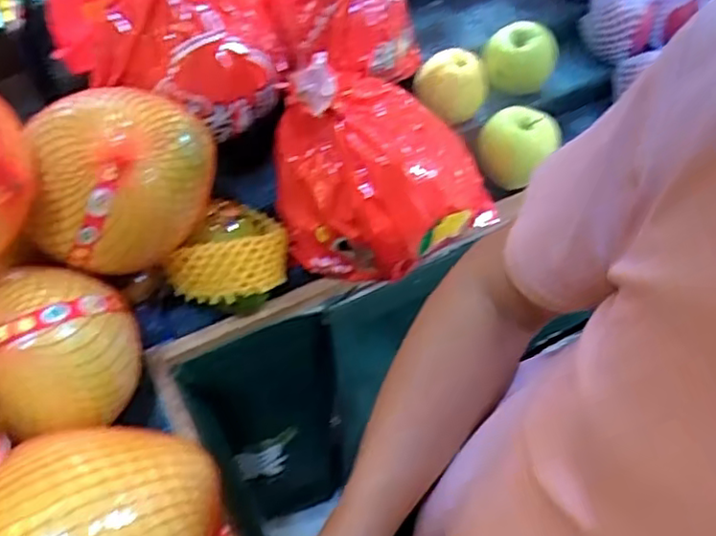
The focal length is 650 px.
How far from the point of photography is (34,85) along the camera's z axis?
2.354 feet

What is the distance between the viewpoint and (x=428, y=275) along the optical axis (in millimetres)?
793

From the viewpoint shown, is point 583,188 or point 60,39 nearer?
point 583,188

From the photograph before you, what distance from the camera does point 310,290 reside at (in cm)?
69.3

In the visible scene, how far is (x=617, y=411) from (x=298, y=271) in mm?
460

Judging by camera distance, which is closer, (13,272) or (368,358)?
(13,272)

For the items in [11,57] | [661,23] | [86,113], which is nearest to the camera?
[86,113]

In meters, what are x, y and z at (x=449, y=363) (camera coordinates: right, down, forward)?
(0.064, 0.068, 0.463)

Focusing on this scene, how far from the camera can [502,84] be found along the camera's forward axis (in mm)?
775

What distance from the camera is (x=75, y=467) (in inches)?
17.28

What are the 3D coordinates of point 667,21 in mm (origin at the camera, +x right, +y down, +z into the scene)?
(391, -312, 827)

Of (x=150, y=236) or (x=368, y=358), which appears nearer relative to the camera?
(x=150, y=236)

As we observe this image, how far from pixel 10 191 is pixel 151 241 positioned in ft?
0.424

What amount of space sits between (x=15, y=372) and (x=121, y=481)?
0.124 meters

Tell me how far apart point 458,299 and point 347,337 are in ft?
1.138

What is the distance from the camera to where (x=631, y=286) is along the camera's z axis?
31.4 centimetres

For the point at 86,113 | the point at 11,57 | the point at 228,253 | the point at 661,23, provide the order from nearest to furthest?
the point at 86,113 → the point at 228,253 → the point at 11,57 → the point at 661,23

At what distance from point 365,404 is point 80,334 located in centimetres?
52.5

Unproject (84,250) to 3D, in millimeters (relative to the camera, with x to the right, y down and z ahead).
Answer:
(-226, -15, 541)

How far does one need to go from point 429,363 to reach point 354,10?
0.347 metres

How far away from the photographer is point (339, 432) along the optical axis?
1096mm

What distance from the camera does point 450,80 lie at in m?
0.732

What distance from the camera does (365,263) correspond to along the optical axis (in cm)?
65.5
